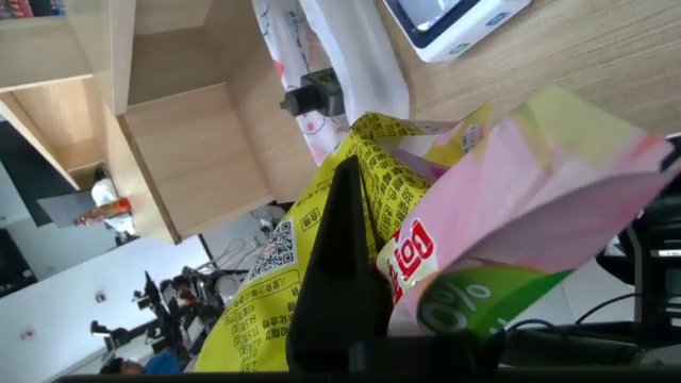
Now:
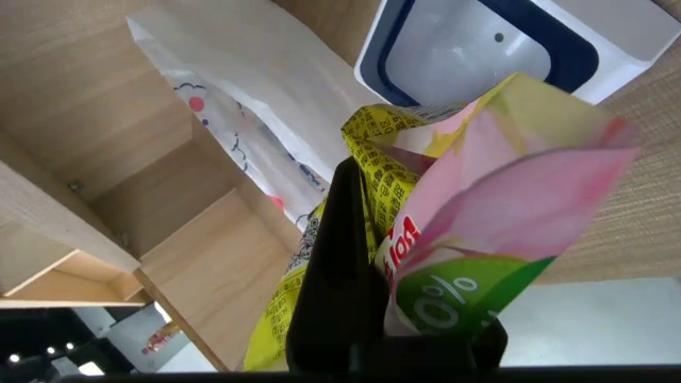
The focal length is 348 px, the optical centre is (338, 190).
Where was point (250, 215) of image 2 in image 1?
[230, 110]
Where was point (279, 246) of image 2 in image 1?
[247, 144]
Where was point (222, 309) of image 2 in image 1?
[185, 176]
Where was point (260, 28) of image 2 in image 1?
out of view
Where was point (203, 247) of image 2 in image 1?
[184, 120]
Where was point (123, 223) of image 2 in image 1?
hidden
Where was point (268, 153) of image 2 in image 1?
[285, 30]
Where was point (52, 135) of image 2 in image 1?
out of view
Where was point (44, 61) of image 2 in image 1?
out of view
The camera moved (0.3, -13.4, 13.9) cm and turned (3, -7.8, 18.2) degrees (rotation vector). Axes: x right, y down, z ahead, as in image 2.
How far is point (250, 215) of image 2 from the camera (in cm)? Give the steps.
Match in image 1: (230, 110)
Lens distortion: small
Corrected for the turn = (230, 110) rotated by (-3, 7.8, -18.2) degrees = (264, 160)
Parallax in y = 160 − 215 = -55 px
Pixels from centre = 160 − 190 = -30 px
Depth = (focal length × move down − pixels from centre × move ahead) ÷ parallax = (348 × (-13.4) − (-30) × 13.9) ÷ (-55) = (-4663.2 − (-417)) ÷ (-55) = -4246.2 ÷ (-55) = 77.2 cm
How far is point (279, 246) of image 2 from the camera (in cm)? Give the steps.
Match in image 1: (247, 144)
Lens distortion: small
Corrected for the turn = (247, 144) rotated by (-3, 7.8, -18.2) degrees = (289, 186)
Parallax in y = 186 − 246 = -60 px
Pixels from centre = 186 − 190 = -4 px
Depth = (focal length × move down − pixels from centre × move ahead) ÷ parallax = (348 × (-13.4) − (-4) × 13.9) ÷ (-60) = (-4663.2 − (-55.6)) ÷ (-60) = -4607.6 ÷ (-60) = 76.8 cm
